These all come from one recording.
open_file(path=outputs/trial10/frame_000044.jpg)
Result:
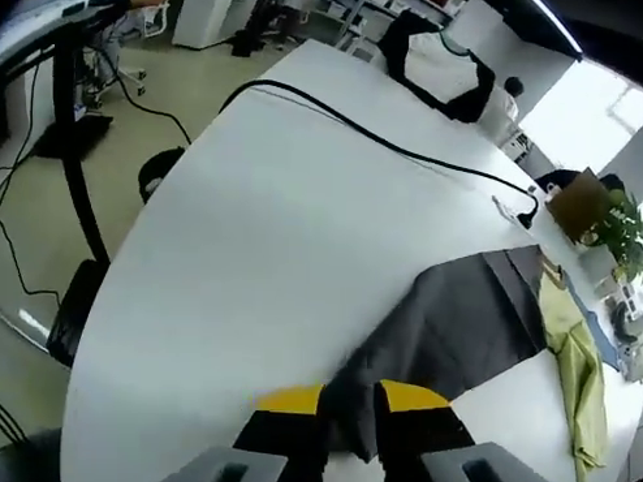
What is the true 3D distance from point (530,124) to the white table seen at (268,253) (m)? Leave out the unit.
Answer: 4.347
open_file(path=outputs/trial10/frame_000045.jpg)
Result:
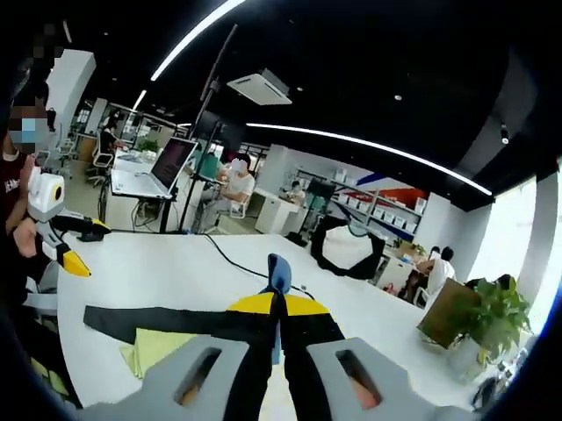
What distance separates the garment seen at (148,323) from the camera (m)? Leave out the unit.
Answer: 0.231
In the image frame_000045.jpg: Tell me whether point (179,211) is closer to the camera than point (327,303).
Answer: no
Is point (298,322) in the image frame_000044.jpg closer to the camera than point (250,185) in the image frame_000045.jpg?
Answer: yes
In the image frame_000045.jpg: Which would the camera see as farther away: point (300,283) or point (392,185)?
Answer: point (392,185)
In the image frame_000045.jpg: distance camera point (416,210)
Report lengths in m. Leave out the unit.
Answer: 3.789
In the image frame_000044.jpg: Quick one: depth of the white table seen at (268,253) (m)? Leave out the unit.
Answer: 0.166
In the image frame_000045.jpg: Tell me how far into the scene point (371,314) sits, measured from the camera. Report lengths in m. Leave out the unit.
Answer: 0.572
